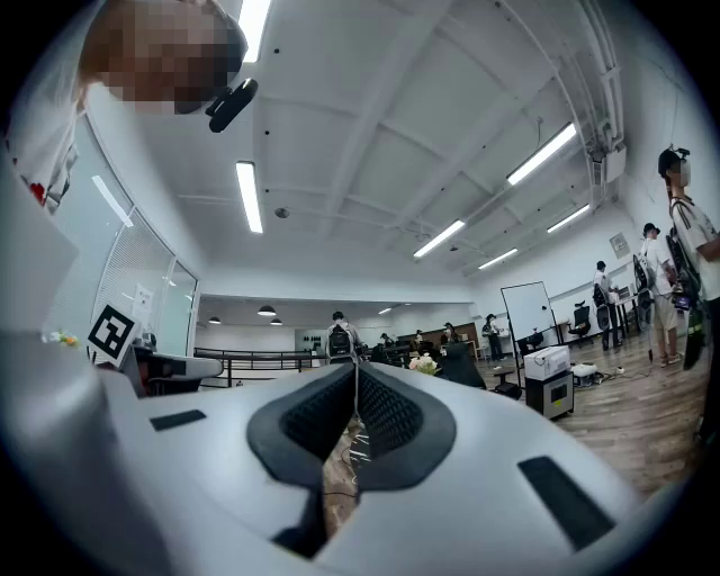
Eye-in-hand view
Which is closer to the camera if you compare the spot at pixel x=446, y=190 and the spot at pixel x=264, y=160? The closer one is the spot at pixel x=264, y=160.
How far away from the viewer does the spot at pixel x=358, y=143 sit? 206cm or so.
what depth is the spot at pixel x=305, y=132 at The depth is 186cm.
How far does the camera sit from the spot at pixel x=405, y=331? About 559cm from the camera.
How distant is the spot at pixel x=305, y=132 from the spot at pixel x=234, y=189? ~152cm
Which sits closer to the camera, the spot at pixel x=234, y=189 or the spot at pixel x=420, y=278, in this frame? the spot at pixel x=234, y=189
